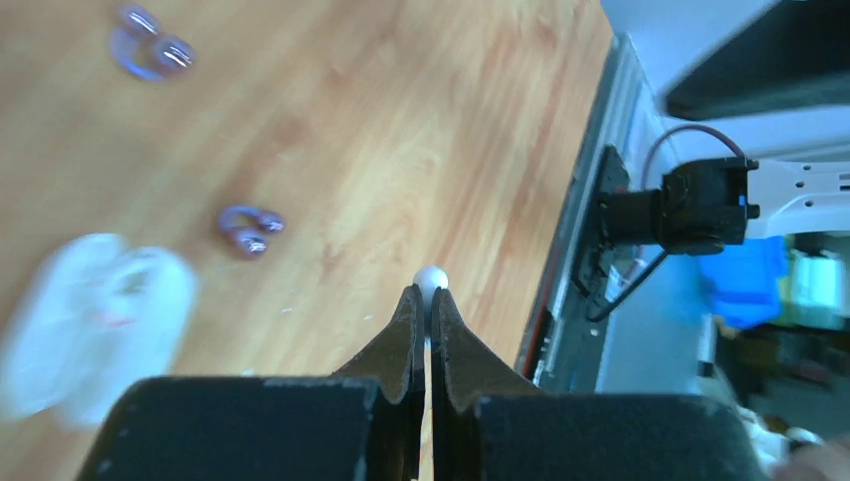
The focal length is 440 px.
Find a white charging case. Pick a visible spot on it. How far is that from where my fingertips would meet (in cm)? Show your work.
Where the fingertips would meet: at (428, 295), depth ≈ 14.9 cm
White charging case: at (98, 323), depth ≈ 15.8 cm
Ahead = object depth − fingertip depth = 15.8 − 14.9 = 0.9 cm
Right of the fingertips ≈ -12.2 cm
Down from the fingertips ≈ 1.1 cm
Total distance = √(ahead² + right² + down²) = √(0.9² + (-12.2)² + 1.1²) = 12.3 cm
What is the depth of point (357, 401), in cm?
3.4
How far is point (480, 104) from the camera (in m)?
0.361
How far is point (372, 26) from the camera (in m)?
0.282
